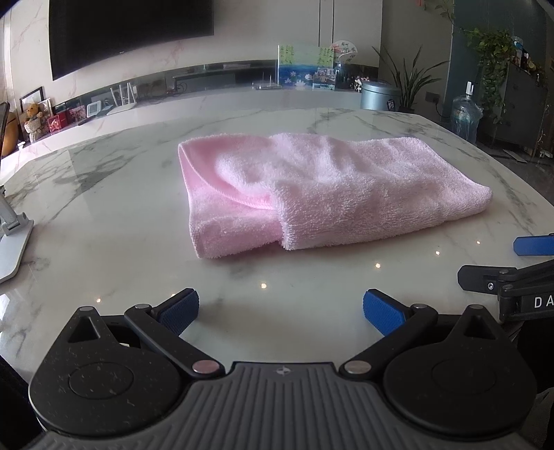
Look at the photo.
<question>What's the depth of the folded towel seen at (305, 187) in this frame?</question>
<answer>17.9 centimeters</answer>
<question>How far into the scene is point (455, 137), counting from the camera?</question>
<answer>48.1 centimeters</answer>
<question>What depth would a depth sensor at the camera report for point (401, 222)?</question>
<answer>19.3 centimeters</answer>
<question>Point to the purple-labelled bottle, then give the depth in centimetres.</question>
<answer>not in view</answer>
